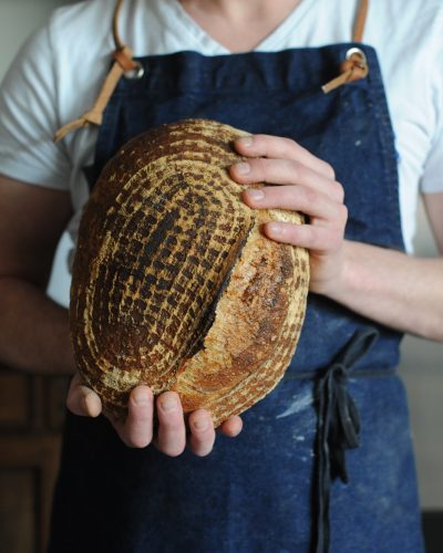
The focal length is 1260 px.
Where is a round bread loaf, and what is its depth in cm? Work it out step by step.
Location: (183, 277)
Opposite edges: (161, 126), (216, 425)
Size in pixels = √((216 - 161)² + (425 - 126)²) = 304 px
True size ≈ 25.0 cm
Depth = focal length × true size / size in pixels = 1260 × 25.0 / 304 = 103.6 cm
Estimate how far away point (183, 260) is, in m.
1.031
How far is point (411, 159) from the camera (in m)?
1.275
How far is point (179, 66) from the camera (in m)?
1.298
